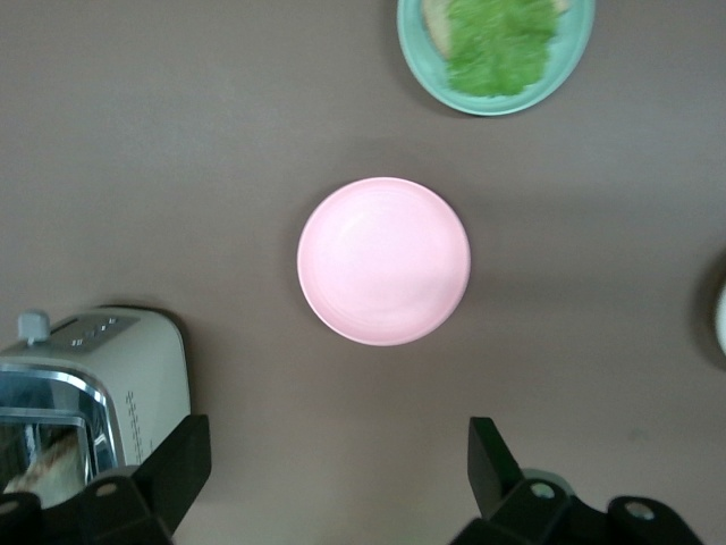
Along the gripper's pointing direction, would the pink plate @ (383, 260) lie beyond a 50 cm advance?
No
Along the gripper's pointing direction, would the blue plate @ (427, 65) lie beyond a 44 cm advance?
No
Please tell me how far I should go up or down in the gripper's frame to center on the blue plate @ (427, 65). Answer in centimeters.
Up 26.4 cm
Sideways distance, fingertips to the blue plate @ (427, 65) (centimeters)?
Right 7.5 cm
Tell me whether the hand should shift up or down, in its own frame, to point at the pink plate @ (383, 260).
Up
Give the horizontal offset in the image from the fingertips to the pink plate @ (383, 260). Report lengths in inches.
Right 1.2 in
